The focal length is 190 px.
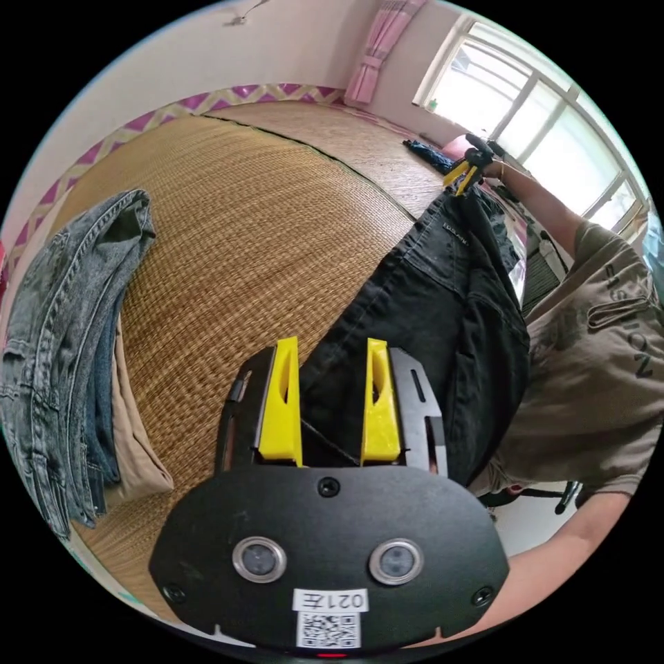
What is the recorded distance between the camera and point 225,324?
0.696 ft

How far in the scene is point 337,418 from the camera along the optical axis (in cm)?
19.6

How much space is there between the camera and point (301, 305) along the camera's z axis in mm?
242

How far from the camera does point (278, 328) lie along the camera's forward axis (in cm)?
22.5

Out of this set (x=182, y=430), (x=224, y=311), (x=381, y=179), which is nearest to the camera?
(x=182, y=430)

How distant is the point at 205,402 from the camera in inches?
7.03

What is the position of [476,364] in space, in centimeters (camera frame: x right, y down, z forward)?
(22.0, 4.2, 25.0)

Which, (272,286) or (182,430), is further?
(272,286)

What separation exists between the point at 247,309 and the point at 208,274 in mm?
83

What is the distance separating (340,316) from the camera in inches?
9.78

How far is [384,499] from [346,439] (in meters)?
0.163

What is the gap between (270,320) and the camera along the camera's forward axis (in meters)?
0.225

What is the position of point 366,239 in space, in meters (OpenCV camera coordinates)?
(0.056, -0.169, 0.312)

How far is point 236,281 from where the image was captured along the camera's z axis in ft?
0.759

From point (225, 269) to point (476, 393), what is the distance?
399mm

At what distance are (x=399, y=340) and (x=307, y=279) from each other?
5.81 inches

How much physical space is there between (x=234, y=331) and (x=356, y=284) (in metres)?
0.175

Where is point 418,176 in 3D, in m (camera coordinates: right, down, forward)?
(0.318, -0.606, 0.542)

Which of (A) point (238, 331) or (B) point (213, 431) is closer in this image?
(B) point (213, 431)

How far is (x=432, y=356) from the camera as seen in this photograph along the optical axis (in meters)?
0.244

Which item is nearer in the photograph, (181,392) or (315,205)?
(181,392)

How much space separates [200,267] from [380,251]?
0.285 metres

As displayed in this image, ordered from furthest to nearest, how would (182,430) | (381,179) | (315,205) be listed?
1. (381,179)
2. (315,205)
3. (182,430)
